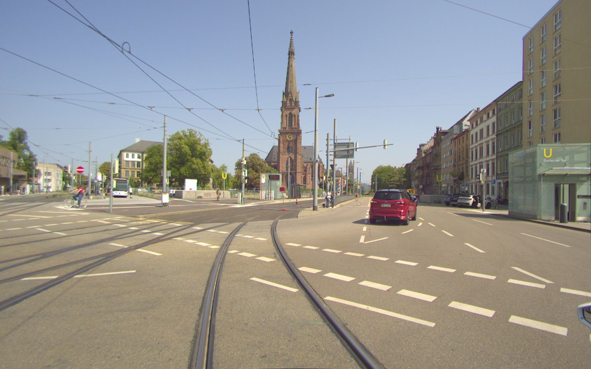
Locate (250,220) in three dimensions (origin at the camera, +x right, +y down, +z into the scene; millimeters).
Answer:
(-2103, 1466, 13570)

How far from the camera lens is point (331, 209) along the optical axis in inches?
825

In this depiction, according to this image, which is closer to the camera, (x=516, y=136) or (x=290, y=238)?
(x=290, y=238)

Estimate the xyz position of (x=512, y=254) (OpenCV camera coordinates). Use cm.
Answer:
(472, 144, 668)

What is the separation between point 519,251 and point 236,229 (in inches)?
319

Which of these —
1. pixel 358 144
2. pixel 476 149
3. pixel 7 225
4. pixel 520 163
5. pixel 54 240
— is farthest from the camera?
pixel 476 149

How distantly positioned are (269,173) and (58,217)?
3125cm

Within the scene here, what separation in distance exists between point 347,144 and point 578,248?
22.6 meters

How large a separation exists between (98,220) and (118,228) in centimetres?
308

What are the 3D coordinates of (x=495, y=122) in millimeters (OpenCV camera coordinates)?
(33361, -10436, 51214)

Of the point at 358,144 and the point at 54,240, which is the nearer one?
the point at 54,240

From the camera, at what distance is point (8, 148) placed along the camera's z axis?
164 feet

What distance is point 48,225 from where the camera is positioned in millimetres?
11083

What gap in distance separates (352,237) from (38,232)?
9.64m

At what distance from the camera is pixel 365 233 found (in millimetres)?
9861

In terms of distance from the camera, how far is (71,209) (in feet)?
57.6

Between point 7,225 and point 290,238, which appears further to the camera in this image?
point 7,225

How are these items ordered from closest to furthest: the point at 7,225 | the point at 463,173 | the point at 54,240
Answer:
the point at 54,240
the point at 7,225
the point at 463,173

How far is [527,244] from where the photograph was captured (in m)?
8.12

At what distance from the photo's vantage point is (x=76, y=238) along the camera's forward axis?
845cm

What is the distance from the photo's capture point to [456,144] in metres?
73.0

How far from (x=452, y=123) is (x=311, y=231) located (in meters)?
80.7

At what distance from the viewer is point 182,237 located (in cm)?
874
